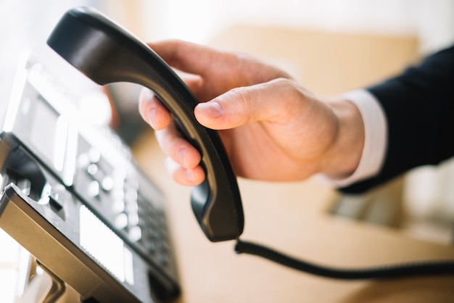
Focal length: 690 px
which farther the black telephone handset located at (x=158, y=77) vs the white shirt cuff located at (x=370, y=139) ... the white shirt cuff
